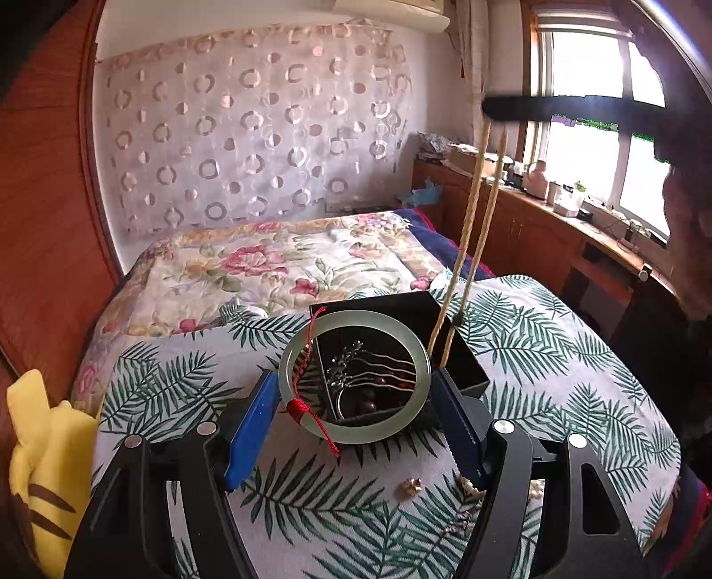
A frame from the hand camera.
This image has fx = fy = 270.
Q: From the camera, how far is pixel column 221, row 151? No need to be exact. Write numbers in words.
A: five feet
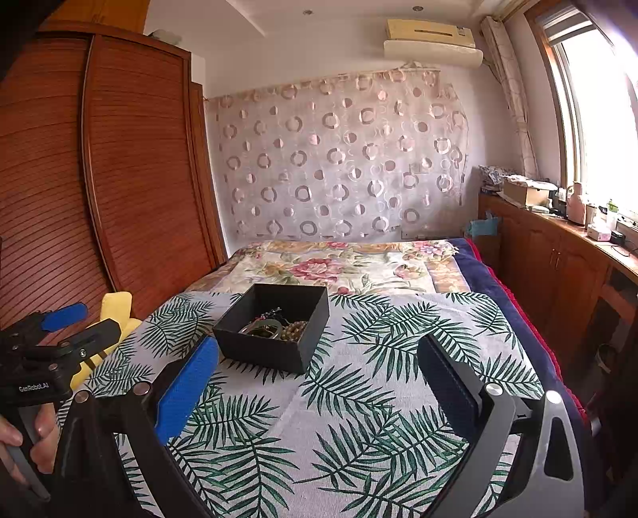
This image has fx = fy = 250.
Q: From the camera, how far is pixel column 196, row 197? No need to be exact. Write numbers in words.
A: four feet
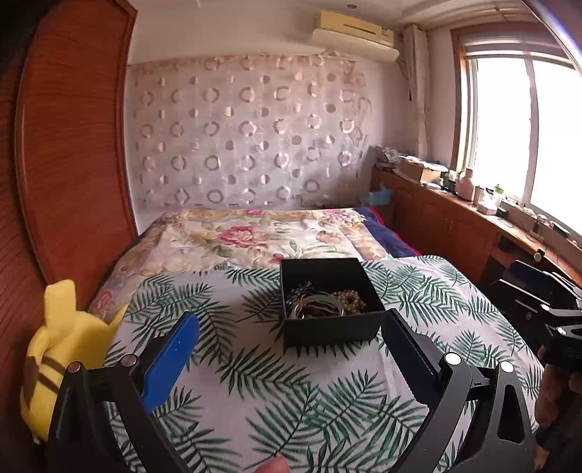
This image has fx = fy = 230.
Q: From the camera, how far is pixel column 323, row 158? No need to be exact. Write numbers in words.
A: seven feet
